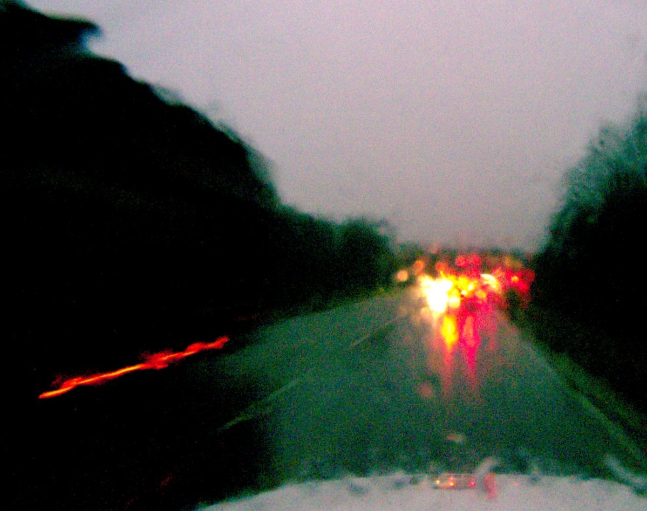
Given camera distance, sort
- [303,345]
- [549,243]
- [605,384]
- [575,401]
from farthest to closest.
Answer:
[549,243] → [303,345] → [605,384] → [575,401]

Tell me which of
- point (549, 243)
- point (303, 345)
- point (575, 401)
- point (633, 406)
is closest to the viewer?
point (633, 406)

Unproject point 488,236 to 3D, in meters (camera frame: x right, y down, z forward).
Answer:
(10.69, -1.23, 32.71)

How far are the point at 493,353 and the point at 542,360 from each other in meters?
24.8

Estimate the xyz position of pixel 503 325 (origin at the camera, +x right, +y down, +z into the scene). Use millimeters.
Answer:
(11646, 4512, 32354)

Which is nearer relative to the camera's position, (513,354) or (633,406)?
(633,406)

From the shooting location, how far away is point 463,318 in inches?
991

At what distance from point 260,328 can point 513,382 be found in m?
27.0

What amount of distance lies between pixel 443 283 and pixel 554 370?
62.7m

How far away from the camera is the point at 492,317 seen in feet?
107

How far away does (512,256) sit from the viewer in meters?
32.2

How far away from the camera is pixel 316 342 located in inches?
494

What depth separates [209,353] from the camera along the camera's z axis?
7546mm

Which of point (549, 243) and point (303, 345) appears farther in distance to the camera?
point (549, 243)

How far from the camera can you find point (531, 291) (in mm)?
31686

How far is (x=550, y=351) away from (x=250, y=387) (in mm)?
6065

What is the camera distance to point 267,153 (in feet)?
29.7

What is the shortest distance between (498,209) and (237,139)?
27286 millimetres

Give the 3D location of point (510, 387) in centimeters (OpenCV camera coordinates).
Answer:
(1184, 833, 3132)

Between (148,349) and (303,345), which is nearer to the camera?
(148,349)

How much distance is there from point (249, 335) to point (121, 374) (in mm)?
3052

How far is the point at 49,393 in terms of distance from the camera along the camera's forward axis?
4.71 metres

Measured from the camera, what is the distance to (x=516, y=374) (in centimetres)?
3154
